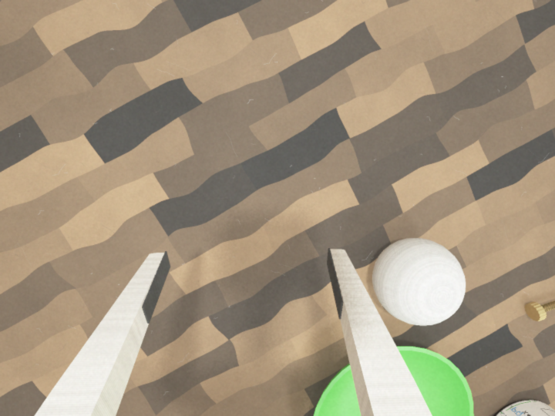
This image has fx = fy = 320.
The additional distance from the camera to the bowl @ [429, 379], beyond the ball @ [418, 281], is 6.4 centimeters.
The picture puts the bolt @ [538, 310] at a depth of 25.5 centimeters.
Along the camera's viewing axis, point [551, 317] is 27.2 centimeters out.
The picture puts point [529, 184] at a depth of 25.2 centimeters.
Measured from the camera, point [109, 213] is 21.9 centimeters away.
